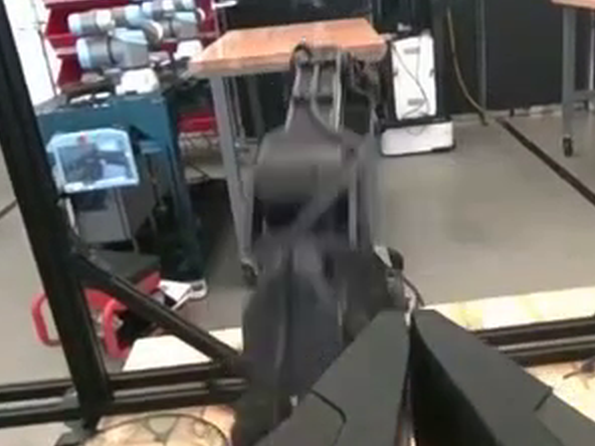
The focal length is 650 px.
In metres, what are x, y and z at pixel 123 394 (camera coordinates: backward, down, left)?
(-0.886, 0.230, 0.231)

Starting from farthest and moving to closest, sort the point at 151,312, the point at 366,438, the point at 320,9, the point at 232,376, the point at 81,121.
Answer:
the point at 320,9 > the point at 81,121 > the point at 232,376 > the point at 151,312 > the point at 366,438

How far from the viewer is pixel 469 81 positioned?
4776 millimetres

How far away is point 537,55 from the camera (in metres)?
4.705

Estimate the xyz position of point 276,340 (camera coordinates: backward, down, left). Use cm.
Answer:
(-39.2, 7.1, 1.2)

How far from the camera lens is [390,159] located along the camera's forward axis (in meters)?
4.409

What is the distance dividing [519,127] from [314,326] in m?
4.698

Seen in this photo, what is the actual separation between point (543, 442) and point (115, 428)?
2.737 feet

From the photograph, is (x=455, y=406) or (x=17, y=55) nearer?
(x=455, y=406)

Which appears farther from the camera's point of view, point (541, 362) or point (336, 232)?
point (541, 362)

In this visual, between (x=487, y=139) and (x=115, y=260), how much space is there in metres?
2.886

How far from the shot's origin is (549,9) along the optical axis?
4.566 metres

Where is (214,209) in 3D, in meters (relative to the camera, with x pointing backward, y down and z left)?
(-3.744, -0.074, 0.465)

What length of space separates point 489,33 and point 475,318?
13.518ft

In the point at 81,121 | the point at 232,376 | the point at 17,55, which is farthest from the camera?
the point at 81,121

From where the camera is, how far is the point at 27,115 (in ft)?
2.397

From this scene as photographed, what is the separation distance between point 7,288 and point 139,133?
1.211m

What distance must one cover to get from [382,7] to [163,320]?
13.017 ft

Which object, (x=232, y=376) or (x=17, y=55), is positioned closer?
(x=17, y=55)

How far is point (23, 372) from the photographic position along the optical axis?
8.295ft

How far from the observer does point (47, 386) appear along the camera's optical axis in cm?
92.3

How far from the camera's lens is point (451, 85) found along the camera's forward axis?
187.35 inches

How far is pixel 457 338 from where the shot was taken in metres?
0.089
